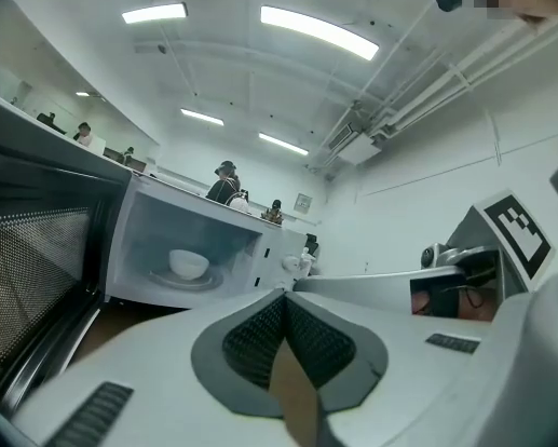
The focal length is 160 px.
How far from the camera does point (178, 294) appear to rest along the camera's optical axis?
30.1cm

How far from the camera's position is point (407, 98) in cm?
147.6

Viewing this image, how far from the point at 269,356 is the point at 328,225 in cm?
418.9

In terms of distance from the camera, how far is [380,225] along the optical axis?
87.62 inches

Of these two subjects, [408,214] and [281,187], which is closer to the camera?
[408,214]

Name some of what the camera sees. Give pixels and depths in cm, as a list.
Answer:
- bowl (188, 265): 33.2 cm

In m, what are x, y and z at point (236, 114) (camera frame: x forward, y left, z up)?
(3.566, 1.105, 2.735)

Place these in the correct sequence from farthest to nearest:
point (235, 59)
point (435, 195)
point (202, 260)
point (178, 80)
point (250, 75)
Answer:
point (178, 80) > point (250, 75) > point (235, 59) > point (435, 195) > point (202, 260)

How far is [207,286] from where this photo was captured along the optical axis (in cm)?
37.3

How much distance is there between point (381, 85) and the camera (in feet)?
5.430

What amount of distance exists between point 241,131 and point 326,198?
3.182 meters

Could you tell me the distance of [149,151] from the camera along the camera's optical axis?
3752mm

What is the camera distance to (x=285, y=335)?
0.343 feet

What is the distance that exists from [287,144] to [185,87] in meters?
2.934

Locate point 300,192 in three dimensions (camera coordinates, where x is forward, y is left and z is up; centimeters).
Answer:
(459.4, -62.0, 88.4)

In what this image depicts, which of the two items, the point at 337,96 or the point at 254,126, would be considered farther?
the point at 254,126

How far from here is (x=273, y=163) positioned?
449.2cm

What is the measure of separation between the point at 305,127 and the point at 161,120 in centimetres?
414.3
